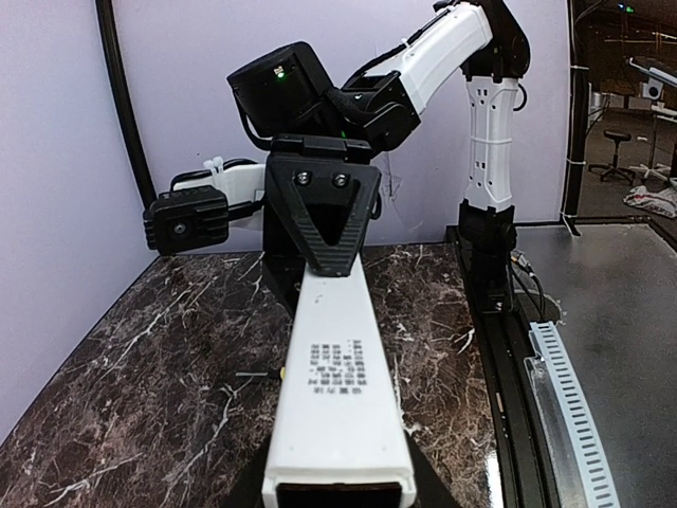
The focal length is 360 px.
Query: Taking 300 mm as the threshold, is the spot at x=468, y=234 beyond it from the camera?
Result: yes
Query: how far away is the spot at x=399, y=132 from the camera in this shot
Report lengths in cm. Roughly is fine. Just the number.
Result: 31
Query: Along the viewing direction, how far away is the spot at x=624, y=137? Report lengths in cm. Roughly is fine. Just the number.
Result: 297
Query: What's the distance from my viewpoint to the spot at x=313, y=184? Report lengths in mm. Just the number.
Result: 198
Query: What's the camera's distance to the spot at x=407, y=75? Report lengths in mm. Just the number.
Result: 310
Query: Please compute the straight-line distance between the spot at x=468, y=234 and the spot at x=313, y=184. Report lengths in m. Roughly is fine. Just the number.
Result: 0.40
